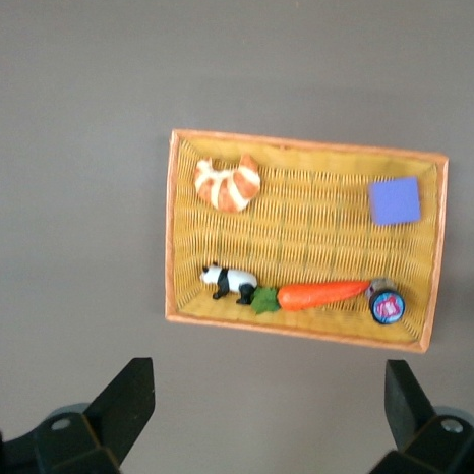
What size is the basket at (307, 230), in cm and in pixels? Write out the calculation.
Real size ≈ 39.8 cm
Edges: (166, 226), (441, 254)
Apparent size = √((441 - 166)² + (254 - 226)²) = 276 px
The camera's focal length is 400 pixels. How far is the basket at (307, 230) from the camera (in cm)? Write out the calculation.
Depth = focal length · real size / apparent size = 400 · 39.8 / 276 = 57.7 cm
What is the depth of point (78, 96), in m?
0.63
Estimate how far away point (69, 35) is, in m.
0.62
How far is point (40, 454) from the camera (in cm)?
9.3
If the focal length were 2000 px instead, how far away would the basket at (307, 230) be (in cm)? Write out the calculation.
Depth = focal length · real size / apparent size = 2000 · 39.8 / 276 = 288.4 cm
